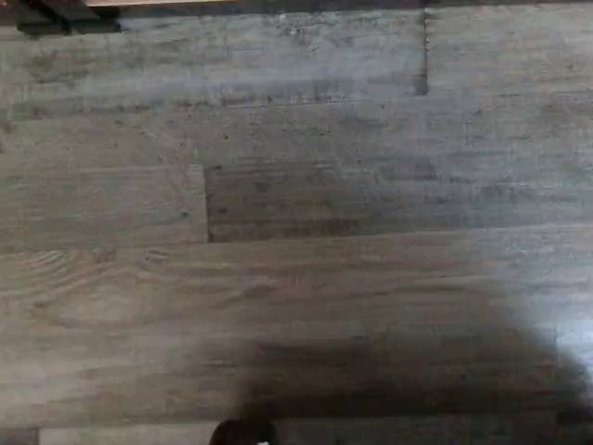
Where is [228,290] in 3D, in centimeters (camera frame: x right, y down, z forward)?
(-8.3, 6.3, 60.6)

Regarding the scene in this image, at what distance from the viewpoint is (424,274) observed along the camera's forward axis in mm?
595

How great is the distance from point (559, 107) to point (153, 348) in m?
0.500

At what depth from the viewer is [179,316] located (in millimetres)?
610

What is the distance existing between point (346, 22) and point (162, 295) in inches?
13.79

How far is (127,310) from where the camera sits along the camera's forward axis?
0.612 metres

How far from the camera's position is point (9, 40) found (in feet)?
1.978

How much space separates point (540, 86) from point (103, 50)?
1.512 feet

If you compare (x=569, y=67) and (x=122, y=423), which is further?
(x=122, y=423)

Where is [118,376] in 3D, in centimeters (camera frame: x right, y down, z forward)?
(-20.4, 15.8, 61.6)

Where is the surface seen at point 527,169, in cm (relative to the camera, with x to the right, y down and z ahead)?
(23.3, -6.6, 58.6)

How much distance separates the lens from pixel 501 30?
0.581 metres

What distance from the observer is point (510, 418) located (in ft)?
1.967

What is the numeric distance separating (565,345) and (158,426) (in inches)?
17.54

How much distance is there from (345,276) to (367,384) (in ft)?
0.389

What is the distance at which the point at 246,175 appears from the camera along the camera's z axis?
598 mm

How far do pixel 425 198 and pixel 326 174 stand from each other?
0.354 ft

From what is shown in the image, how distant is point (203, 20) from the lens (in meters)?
0.593

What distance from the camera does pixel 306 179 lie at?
596 millimetres
